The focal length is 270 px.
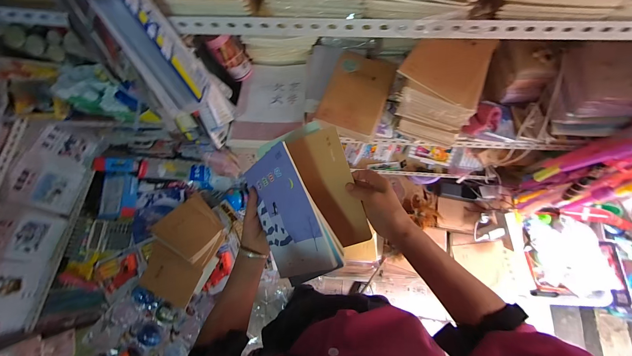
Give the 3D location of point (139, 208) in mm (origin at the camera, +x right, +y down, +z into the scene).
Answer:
(-730, 128, 1116)

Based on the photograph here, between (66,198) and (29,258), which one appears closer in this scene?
(29,258)

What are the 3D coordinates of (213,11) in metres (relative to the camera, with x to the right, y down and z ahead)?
(-0.150, -0.244, 0.397)

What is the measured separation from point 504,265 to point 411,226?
913 millimetres

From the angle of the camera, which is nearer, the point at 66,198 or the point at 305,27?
the point at 305,27

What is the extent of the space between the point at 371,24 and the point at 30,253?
4.228 ft

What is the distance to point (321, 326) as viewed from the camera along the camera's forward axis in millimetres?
366

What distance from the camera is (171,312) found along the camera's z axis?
100.1cm

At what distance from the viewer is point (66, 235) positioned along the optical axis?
0.983 metres

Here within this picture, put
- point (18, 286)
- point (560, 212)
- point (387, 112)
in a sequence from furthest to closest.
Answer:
point (560, 212) → point (18, 286) → point (387, 112)

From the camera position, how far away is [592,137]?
2.213 ft

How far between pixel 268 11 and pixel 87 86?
613mm

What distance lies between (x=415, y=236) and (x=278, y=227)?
22.8 cm

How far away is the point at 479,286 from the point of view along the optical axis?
0.368 meters

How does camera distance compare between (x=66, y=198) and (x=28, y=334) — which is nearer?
(x=28, y=334)

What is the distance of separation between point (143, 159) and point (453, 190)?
1.247 meters

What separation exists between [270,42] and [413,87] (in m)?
0.393

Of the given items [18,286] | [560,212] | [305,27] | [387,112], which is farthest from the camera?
[560,212]

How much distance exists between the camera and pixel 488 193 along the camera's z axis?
3.500 feet

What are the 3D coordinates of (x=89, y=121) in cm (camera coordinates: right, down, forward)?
(-70.8, -17.7, 84.2)

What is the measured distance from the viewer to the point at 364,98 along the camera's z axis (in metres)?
0.637

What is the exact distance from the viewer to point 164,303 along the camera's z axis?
3.292ft

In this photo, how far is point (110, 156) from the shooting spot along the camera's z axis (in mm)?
1069
